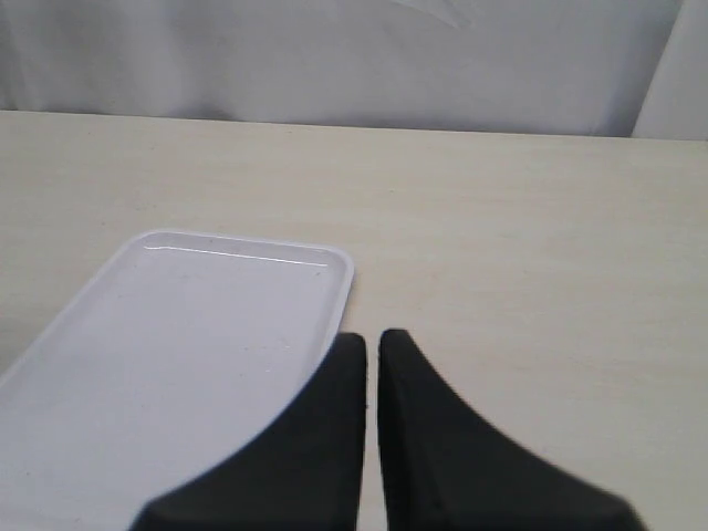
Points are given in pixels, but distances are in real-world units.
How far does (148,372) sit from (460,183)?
0.364 meters

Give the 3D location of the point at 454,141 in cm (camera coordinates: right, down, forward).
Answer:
(12.5, -13.0, 67.2)

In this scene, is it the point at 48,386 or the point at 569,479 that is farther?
the point at 48,386

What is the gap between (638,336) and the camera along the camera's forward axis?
396mm

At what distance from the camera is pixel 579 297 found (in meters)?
0.431

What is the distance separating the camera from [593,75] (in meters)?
0.651

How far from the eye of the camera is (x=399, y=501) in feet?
0.262

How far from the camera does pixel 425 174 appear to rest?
1.959 ft

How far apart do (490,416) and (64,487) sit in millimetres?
246

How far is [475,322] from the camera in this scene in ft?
1.331

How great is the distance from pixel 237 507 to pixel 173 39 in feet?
2.329

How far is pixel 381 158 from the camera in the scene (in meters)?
0.629

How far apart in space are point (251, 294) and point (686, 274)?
0.356 metres

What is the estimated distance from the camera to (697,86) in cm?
62.5

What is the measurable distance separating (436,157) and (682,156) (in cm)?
28.3

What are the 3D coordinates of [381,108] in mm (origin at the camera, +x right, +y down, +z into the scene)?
(37, -178, 704)

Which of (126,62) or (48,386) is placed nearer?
(48,386)

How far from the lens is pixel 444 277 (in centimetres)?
44.9

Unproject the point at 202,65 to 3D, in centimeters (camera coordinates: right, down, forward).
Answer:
(-18.7, -22.7, 68.8)

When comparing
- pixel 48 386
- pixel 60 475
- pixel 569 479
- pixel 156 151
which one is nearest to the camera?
pixel 569 479

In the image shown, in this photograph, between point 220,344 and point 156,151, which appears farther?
point 156,151

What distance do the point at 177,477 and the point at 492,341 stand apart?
22.3 cm

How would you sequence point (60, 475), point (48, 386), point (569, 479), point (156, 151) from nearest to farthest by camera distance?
point (569, 479)
point (60, 475)
point (48, 386)
point (156, 151)
